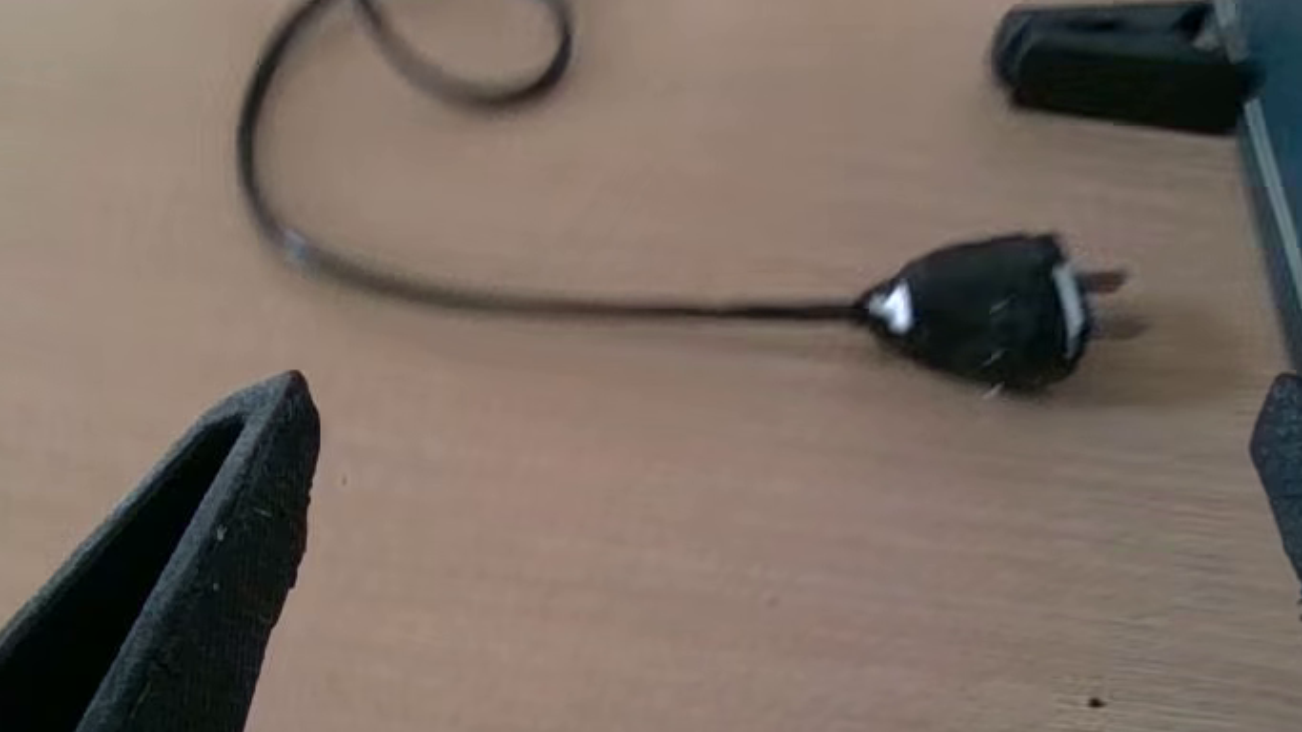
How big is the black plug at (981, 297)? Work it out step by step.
True span ≈ 3.8 cm
Endpoints: (915, 262), (1083, 352)
Span in pixels = √((1083 - 915)² + (352 - 262)²) = 191 px
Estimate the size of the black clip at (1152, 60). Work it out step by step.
True span ≈ 6.7 cm
Endpoints: (993, 43), (1254, 72)
Span in pixels = √((1254 - 993)² + (72 - 43)²) = 263 px
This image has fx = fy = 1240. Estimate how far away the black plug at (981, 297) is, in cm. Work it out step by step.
Distance from the camera = focal length · true span / span in pixels = 1240 · 3.8 / 191 = 24.7 cm
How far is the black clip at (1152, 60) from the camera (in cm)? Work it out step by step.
Distance from the camera = focal length · true span / span in pixels = 1240 · 6.7 / 263 = 31.6 cm
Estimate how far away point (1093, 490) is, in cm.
24.6
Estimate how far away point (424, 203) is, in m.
0.281
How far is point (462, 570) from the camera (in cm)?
22.2
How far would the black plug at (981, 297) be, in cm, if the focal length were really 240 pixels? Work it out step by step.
Distance from the camera = focal length · true span / span in pixels = 240 · 3.8 / 191 = 4.8 cm
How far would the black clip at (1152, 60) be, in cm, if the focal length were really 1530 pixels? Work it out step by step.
Distance from the camera = focal length · true span / span in pixels = 1530 · 6.7 / 263 = 39.0 cm
